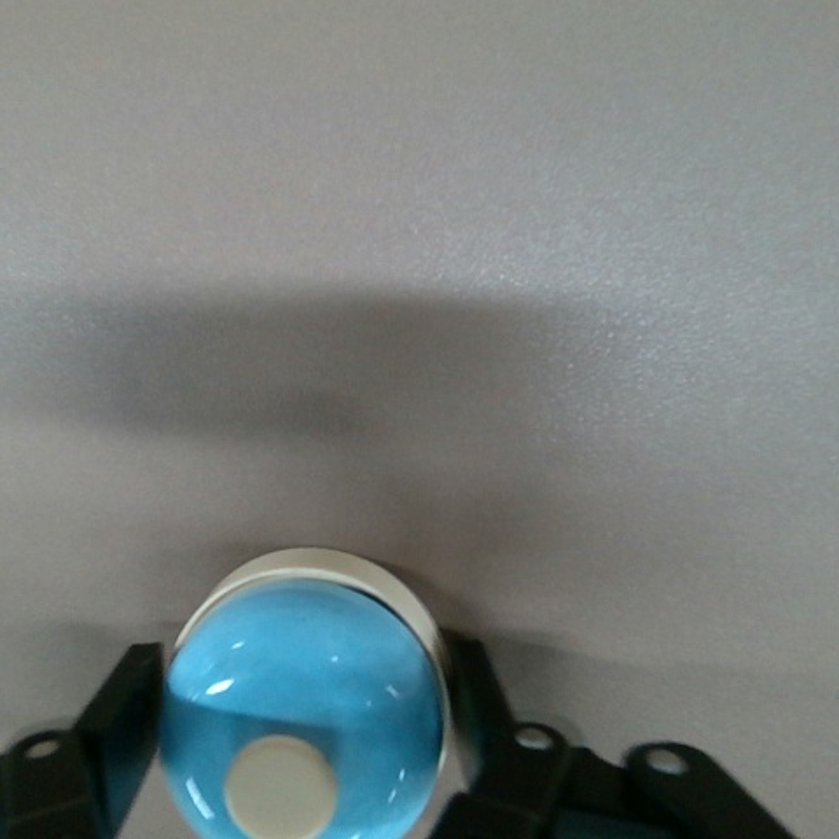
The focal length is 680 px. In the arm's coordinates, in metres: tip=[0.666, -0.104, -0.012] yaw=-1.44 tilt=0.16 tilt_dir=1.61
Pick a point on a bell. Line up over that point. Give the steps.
Bell: at (313, 647)
Going straight down, the gripper lands at: (305, 668)
Gap right in the image ≈ 0.010 m
Gap up in the image ≈ 0.022 m
Image right, in the arm's axes = (cos(yaw), sin(yaw)) = (cos(-1.44), sin(-1.44)) = (0.130, -0.991)
Image up, in the arm's axes = (-sin(yaw), cos(yaw)) = (0.991, 0.130)
Move = gap right × image right + gap up × image up = 0.010 × (0.130, -0.991) + 0.022 × (0.991, 0.130) = (0.023, -0.007) m
New position = tip + move = (0.666, -0.104) + (0.023, -0.007) = (0.689, -0.111) m
Length of the move = √(0.023² + (-0.007)²) = 0.024 m
Lined up before the move (within 0.02 m)? 0.024 ≥ 0.02, so no
